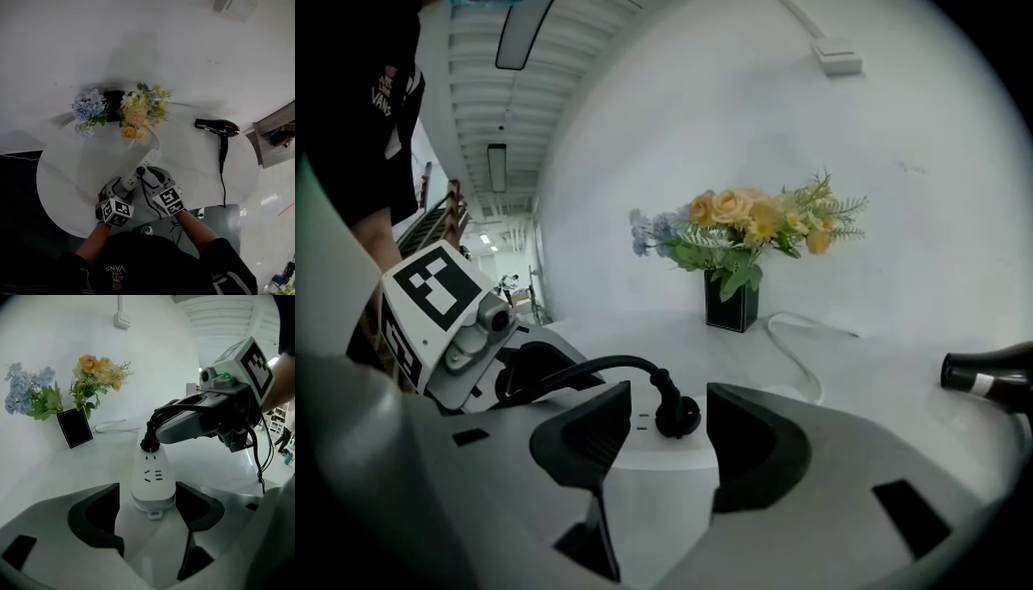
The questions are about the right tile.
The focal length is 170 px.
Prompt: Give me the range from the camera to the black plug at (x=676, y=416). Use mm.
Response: I'd estimate 107 millimetres.

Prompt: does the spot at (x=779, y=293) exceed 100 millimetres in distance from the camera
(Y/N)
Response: Y

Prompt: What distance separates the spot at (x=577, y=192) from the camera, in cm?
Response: Around 97.6 centimetres.

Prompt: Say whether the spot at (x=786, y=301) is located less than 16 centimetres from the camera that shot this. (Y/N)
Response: N

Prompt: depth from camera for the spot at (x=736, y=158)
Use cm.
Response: Somewhere near 32.3 centimetres.

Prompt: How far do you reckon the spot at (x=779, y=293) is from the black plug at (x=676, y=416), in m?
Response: roughly 0.342 metres

